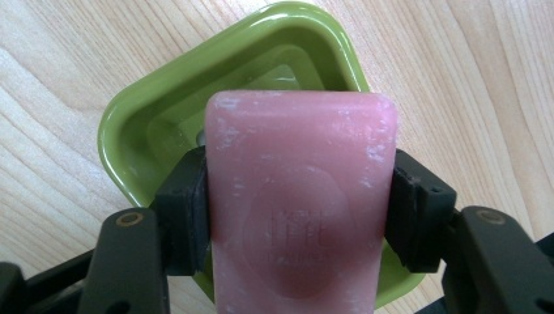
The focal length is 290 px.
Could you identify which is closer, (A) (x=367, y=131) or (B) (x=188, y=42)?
(A) (x=367, y=131)

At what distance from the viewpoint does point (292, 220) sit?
0.079 metres

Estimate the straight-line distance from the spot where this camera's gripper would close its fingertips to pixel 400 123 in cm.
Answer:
6.1

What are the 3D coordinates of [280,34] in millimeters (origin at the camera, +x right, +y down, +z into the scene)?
(1, -39, 91)

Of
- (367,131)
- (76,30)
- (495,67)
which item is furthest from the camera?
(495,67)

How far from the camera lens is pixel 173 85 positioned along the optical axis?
88mm

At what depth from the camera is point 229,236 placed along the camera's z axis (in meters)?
0.082

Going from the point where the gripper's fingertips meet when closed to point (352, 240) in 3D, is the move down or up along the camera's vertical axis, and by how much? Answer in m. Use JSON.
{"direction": "down", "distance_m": 0.017}

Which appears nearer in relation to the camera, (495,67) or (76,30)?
(76,30)

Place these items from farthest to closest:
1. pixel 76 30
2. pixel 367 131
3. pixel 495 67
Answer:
pixel 495 67, pixel 76 30, pixel 367 131

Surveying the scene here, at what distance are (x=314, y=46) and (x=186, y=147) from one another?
6.7 cm

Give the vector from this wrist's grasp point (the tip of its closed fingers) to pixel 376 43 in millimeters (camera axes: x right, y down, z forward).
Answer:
(35, -56, 12)

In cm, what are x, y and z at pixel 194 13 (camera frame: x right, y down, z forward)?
(-3.3, -5.7, 11.2)

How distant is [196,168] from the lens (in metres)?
0.082

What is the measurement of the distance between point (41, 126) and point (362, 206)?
0.133 m

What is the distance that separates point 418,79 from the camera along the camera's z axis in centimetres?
13.0

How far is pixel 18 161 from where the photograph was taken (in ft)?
0.404

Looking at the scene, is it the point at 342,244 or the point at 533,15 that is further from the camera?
the point at 533,15

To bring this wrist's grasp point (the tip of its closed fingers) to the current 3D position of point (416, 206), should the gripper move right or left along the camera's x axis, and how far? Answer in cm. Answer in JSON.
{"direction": "right", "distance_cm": 2.8}

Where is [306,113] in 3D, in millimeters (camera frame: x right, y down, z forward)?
(8, -11, 72)

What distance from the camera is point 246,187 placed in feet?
0.255

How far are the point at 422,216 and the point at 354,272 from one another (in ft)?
0.087

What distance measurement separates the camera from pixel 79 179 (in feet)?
0.419

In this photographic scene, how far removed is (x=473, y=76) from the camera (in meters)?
0.132

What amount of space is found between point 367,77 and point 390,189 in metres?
0.065

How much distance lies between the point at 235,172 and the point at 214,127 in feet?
0.043

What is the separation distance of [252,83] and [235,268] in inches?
2.87
